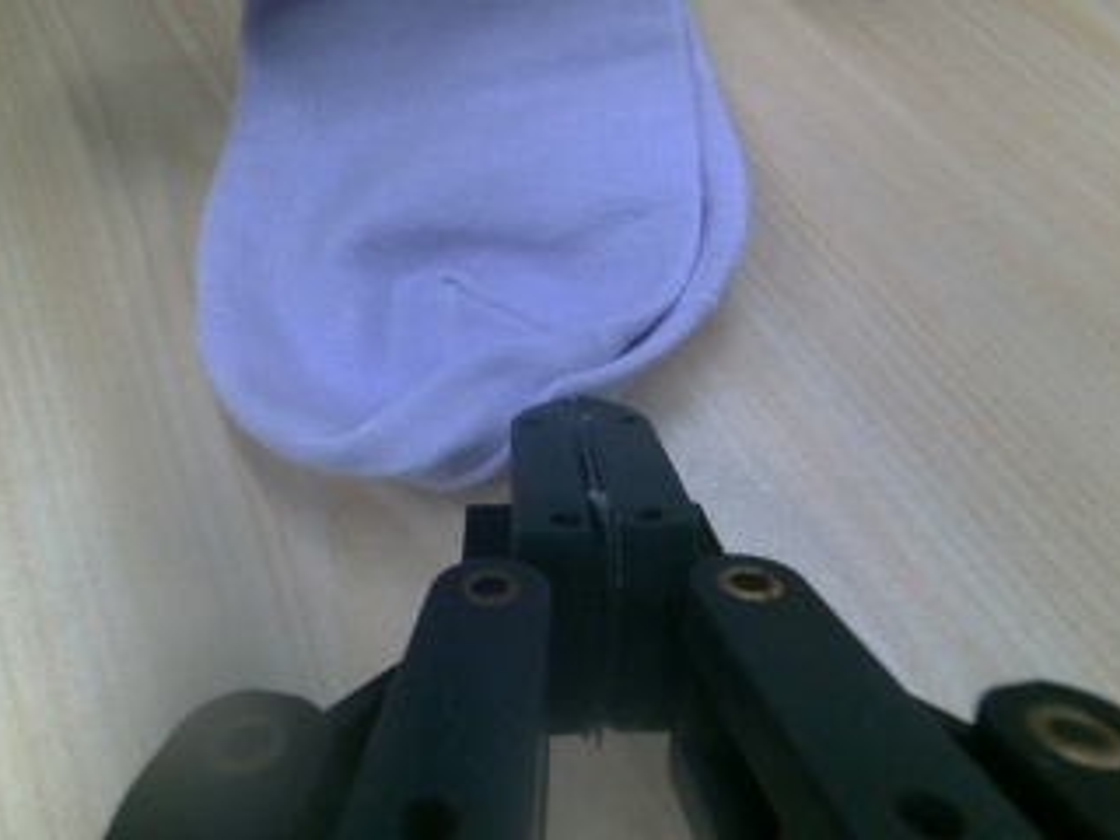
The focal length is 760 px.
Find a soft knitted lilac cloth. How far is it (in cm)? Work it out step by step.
Pixel: (474, 218)
Edges: (201, 245), (740, 245)
Apparent size = 740 - 201 = 539 px
Physical size ≈ 8.1 cm
Depth = focal length × physical size / apparent size = 760 × 8.1 / 539 = 11.4 cm
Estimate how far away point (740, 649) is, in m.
0.058
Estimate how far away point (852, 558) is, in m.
0.103
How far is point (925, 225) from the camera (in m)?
0.122
